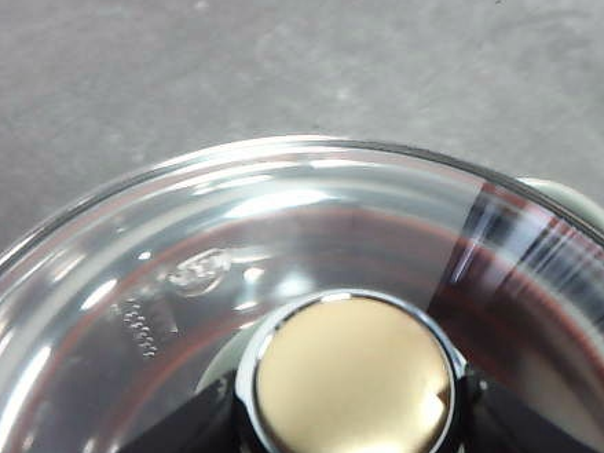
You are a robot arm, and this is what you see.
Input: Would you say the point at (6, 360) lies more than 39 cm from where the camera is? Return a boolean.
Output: false
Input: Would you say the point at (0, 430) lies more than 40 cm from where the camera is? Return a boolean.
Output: false
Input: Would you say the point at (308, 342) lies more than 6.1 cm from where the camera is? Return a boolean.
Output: true
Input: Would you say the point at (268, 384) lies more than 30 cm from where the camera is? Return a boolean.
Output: false
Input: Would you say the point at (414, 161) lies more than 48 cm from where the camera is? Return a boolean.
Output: false
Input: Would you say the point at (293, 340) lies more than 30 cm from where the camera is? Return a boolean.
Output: false
